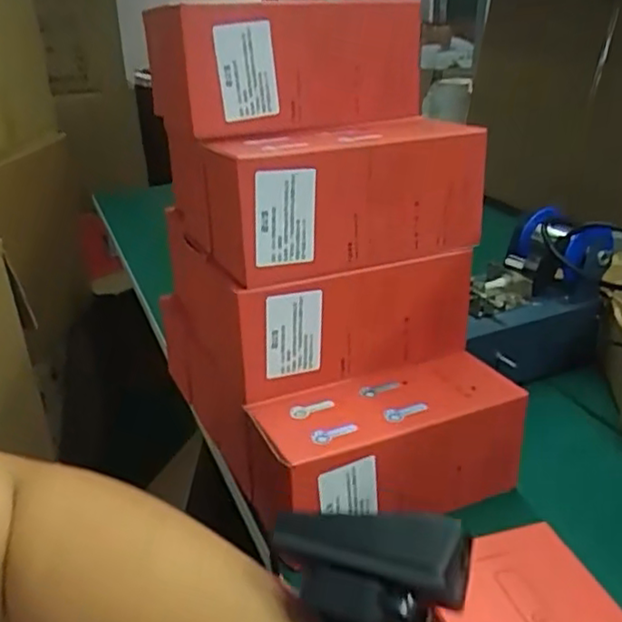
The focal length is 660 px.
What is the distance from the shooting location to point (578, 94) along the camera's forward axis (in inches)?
48.11

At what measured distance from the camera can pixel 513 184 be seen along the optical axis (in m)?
1.580

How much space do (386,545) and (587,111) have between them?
48.56 inches

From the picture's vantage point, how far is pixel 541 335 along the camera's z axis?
2.015 ft

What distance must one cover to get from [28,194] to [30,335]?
0.533m

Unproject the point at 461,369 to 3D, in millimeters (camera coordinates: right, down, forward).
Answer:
(112, 44, 494)

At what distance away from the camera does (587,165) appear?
1.389 metres

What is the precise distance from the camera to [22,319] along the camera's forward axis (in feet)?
3.414

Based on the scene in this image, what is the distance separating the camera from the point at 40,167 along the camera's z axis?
1.422 metres

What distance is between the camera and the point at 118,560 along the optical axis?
0.945 ft

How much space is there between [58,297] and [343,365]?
124.8 centimetres

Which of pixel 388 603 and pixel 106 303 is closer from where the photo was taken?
pixel 388 603

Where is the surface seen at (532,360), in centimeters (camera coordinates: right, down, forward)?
(21.1, 4.7, 63.1)

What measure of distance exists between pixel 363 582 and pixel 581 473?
0.337 metres

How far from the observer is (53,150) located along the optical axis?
1379mm

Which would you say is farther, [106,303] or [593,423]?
[106,303]

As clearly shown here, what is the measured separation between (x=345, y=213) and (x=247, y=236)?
0.221 ft

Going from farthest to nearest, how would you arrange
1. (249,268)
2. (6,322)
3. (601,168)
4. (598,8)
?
1. (601,168)
2. (6,322)
3. (598,8)
4. (249,268)

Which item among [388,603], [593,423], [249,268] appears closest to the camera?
[388,603]

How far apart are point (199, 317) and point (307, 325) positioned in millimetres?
126

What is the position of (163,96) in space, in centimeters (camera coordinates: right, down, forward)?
(-11.8, -17.2, 53.3)

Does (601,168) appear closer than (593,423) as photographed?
No

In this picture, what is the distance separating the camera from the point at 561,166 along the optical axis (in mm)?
1381
